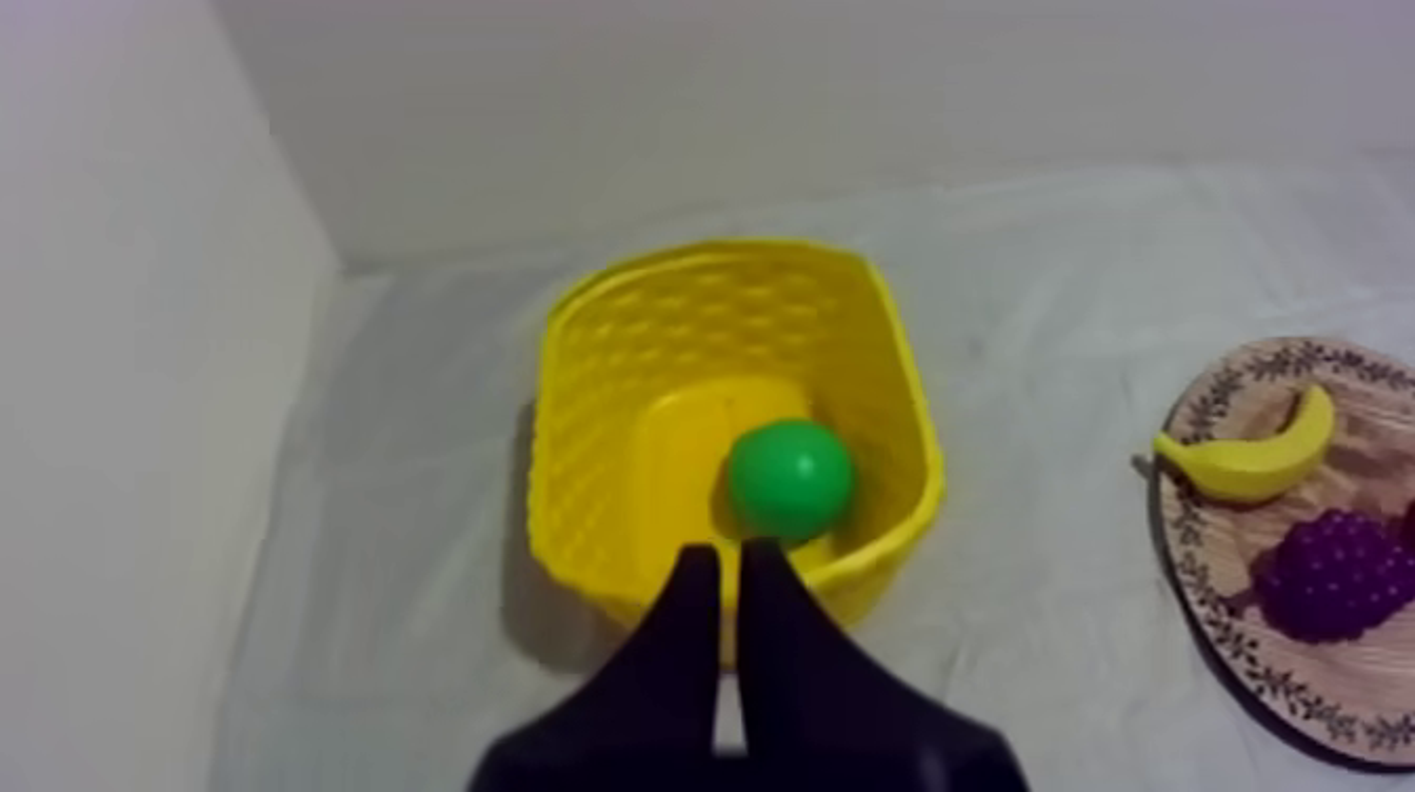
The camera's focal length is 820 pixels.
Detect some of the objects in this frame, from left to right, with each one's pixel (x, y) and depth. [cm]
- yellow plastic basket: [653, 365]; 52.9 cm
- green ball: [788, 479]; 43.5 cm
- yellow toy banana: [1228, 470]; 40.9 cm
- purple toy grapes: [1338, 576]; 33.7 cm
- decorated round plate: [1350, 702]; 32.7 cm

